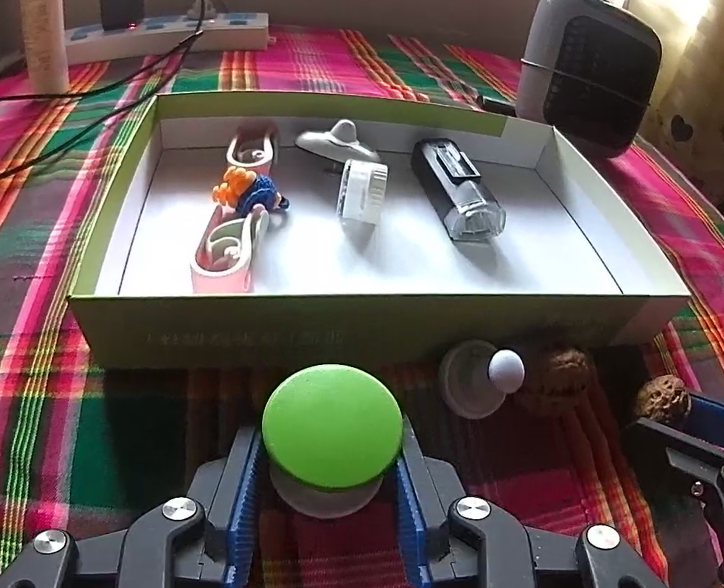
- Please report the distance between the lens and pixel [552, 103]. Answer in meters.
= 0.292
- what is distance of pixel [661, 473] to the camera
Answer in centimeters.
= 11.8
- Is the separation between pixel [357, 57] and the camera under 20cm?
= nope
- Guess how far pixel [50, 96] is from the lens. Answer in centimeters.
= 24.5
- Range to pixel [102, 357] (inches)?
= 4.7
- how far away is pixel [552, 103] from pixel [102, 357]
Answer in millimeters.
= 331
